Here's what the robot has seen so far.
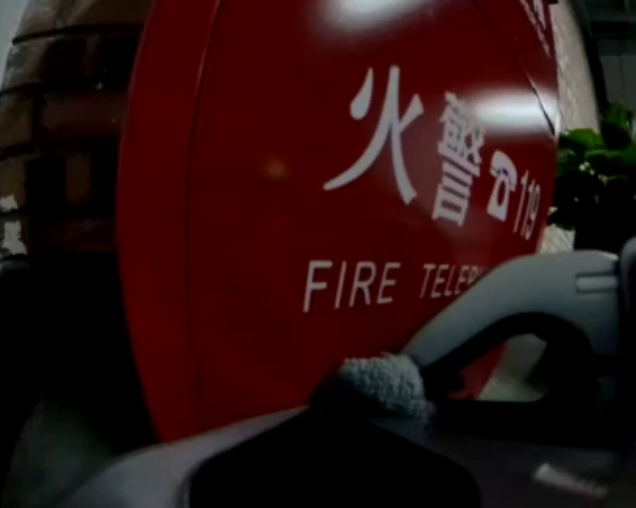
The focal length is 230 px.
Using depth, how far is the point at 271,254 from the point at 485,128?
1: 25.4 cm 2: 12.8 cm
2
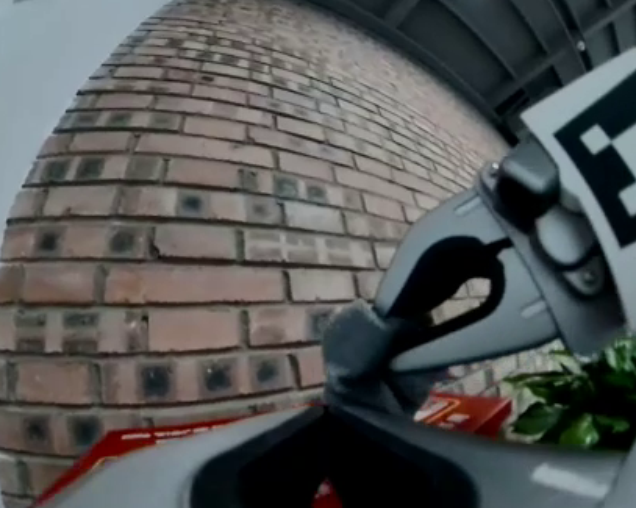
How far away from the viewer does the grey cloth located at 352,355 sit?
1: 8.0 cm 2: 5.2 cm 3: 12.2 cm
3
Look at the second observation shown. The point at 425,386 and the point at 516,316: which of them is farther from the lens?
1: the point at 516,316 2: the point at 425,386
2
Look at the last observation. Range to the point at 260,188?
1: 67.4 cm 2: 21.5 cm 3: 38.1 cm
3
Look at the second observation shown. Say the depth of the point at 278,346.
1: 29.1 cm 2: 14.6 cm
1
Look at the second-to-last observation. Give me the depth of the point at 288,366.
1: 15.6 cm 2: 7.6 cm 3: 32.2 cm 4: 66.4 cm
2
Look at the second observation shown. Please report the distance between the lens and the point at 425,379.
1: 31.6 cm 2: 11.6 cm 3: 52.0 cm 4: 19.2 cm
2
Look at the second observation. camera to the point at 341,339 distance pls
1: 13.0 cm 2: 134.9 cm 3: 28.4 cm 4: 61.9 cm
1
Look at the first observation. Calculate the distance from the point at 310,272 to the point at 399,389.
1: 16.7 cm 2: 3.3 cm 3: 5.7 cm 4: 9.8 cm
3
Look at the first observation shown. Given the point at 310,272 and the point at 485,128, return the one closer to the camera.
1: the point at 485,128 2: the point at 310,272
2
